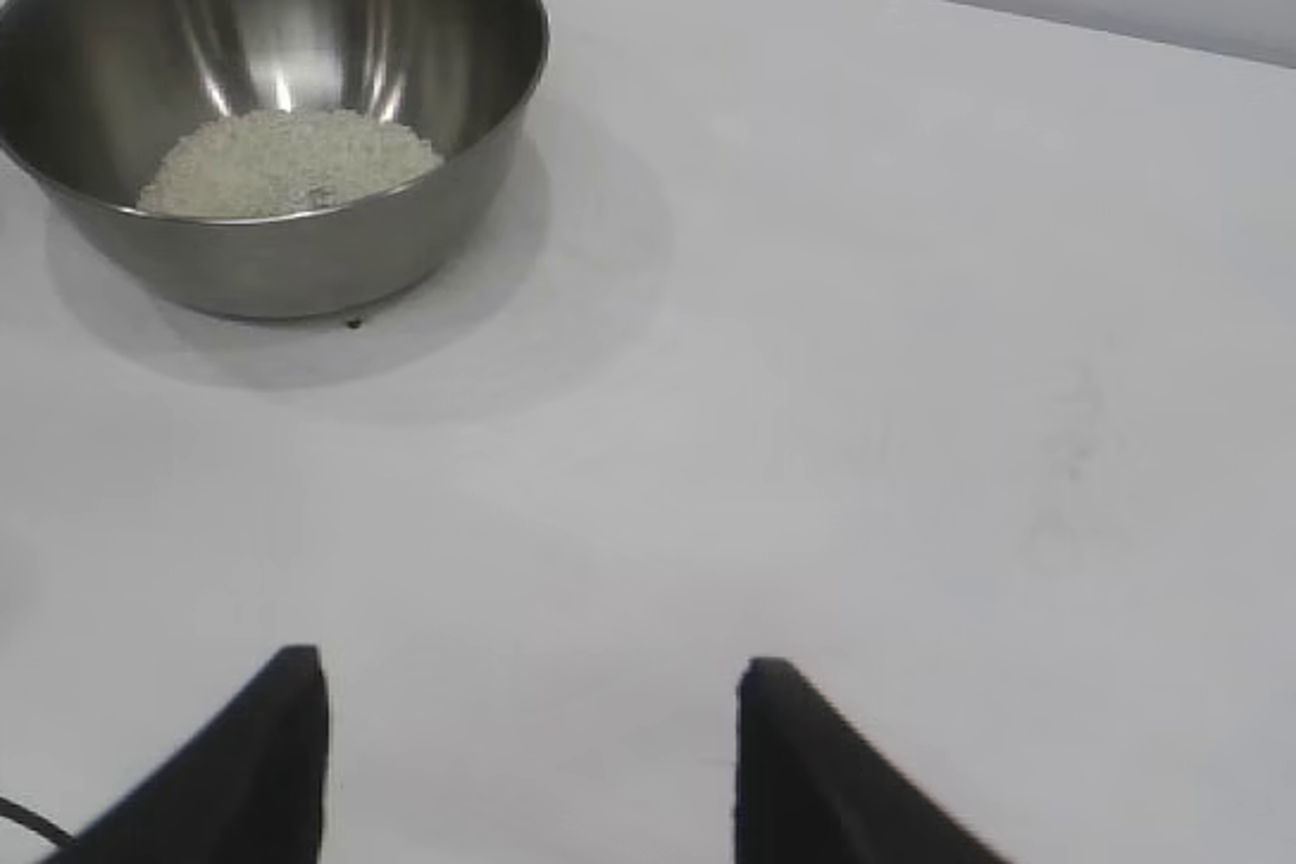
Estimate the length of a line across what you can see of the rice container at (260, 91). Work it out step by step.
Actual size ≈ 19.1 cm
Opposite edges: (1, 8), (505, 175)
Apparent size = √((505 − 1)² + (175 − 8)²) = 531 px
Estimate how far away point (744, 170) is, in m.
0.53
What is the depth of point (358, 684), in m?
0.37
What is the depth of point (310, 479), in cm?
42.2
